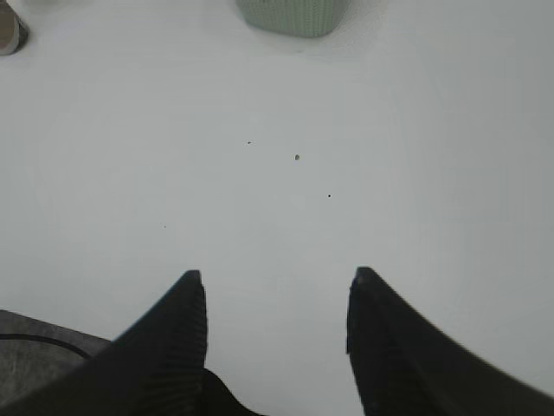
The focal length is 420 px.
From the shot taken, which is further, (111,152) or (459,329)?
(111,152)

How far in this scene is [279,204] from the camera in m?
0.465

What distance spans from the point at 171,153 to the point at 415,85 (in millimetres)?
298

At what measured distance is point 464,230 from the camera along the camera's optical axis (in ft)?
1.441

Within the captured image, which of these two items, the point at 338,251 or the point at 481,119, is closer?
the point at 338,251

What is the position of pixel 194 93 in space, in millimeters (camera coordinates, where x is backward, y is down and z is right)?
(-525, -121, -104)

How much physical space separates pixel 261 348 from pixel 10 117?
16.43 inches

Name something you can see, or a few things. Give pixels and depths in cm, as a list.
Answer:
- basket (290, 16): 49.8 cm

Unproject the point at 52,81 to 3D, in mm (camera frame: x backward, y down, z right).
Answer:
(-547, -140, -289)

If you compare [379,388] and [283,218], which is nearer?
[379,388]

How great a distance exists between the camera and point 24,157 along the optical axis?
510 mm

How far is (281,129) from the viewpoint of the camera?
0.498 metres

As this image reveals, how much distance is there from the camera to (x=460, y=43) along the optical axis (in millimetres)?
521

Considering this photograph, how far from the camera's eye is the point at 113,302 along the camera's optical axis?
17.32 inches

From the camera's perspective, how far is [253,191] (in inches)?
18.61

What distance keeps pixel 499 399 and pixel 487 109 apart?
0.488 metres

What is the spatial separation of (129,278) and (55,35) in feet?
1.168

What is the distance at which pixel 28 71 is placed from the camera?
1.824 feet
